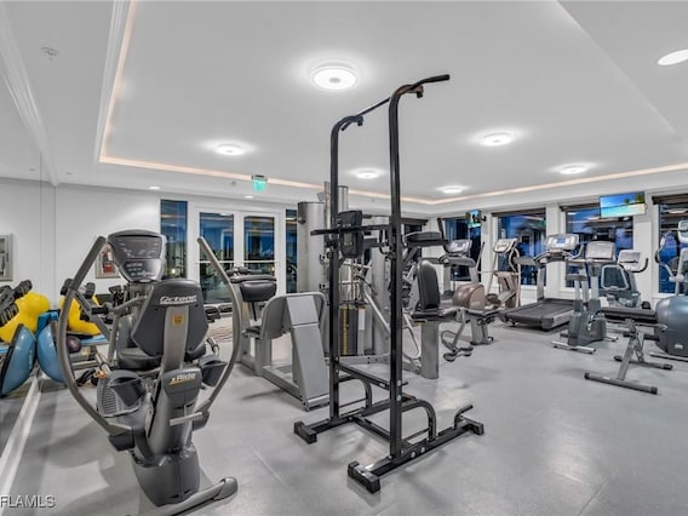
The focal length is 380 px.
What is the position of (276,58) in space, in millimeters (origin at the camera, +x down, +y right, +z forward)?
(-1441, -481, 2744)

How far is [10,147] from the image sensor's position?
2824mm

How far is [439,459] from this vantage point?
2.24 m

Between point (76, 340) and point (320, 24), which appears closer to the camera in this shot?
point (320, 24)

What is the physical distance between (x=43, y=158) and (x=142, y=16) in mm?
3256

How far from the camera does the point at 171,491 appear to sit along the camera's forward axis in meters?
1.85

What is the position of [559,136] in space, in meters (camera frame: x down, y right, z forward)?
(-1.48, 2.62, 4.47)

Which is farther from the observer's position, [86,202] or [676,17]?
[86,202]

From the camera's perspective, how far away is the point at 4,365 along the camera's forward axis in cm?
284

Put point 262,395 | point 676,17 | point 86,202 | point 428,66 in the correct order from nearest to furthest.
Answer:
point 676,17
point 428,66
point 262,395
point 86,202

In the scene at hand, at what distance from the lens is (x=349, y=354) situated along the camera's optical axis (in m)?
4.31

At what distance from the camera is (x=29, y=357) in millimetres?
3212

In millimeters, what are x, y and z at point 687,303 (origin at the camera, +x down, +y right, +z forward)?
(535, 4049, 4274)

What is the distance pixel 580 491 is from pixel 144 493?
7.35 ft

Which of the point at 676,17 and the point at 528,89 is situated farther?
the point at 528,89

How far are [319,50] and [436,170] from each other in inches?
161

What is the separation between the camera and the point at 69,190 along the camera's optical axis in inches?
256

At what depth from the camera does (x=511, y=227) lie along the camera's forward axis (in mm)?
9352

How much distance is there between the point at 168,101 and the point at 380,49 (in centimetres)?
207

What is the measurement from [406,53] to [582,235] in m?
7.17

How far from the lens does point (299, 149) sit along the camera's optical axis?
5094 mm

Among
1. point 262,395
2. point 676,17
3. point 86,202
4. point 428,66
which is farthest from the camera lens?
point 86,202

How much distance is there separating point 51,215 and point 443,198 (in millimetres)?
7745
